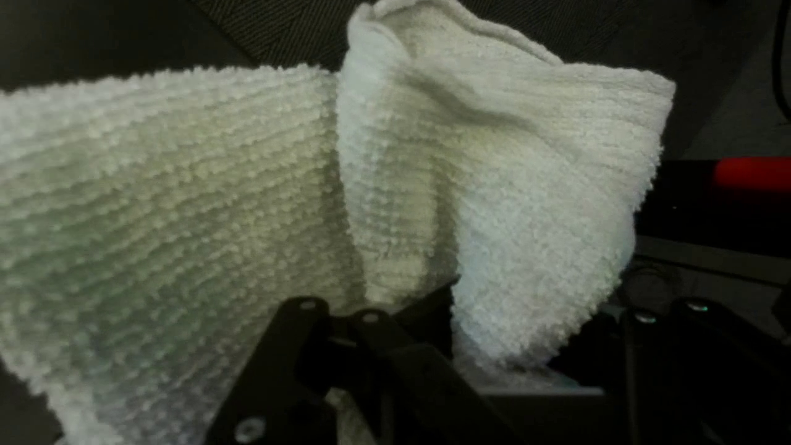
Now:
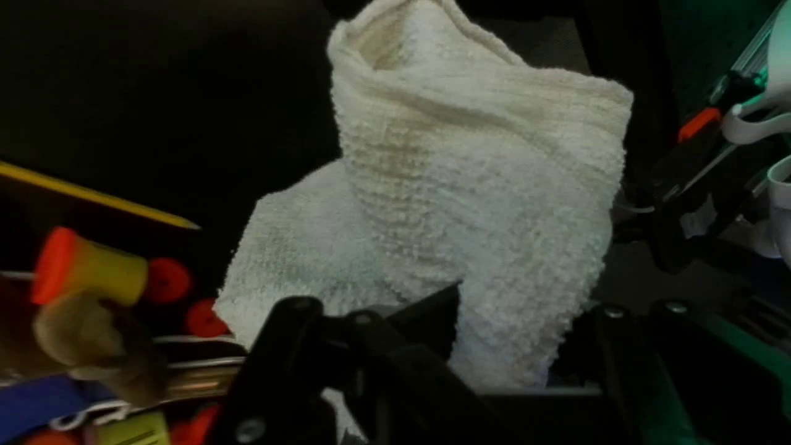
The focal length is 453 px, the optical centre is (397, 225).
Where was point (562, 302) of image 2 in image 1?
moved
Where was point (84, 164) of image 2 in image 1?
out of view
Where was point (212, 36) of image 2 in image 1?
out of view
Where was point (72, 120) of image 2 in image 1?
out of view
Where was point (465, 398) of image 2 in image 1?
on the gripper
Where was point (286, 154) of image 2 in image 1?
out of view
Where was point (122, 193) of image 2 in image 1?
out of view
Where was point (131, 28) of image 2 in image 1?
out of view
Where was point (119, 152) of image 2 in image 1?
out of view
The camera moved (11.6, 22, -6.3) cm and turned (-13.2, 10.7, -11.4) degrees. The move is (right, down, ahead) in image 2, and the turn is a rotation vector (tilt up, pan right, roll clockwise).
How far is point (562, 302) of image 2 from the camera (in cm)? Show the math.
Match in image 1: it moved, so can't triangulate
Depth ≈ 12.8 cm
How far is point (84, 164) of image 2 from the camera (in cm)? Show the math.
Match in image 1: out of view, so can't triangulate
Depth ≈ 28.7 cm
